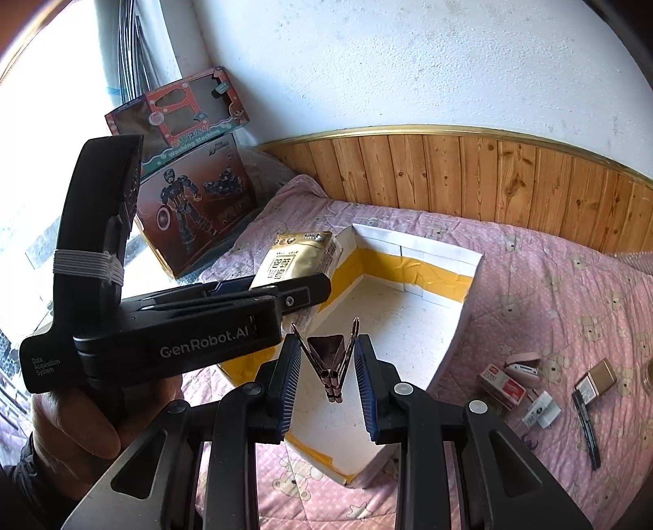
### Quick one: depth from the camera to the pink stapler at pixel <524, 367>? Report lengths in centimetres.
About 24.2 centimetres.

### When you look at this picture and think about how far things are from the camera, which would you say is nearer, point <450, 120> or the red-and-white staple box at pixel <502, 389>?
The red-and-white staple box at pixel <502, 389>.

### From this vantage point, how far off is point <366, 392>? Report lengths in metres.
About 0.085 metres.

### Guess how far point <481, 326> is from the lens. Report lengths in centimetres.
About 33.1 centimetres.

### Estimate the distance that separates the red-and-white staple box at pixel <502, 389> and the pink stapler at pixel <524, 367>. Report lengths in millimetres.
About 56 millimetres.

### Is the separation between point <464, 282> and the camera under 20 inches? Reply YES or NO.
YES.

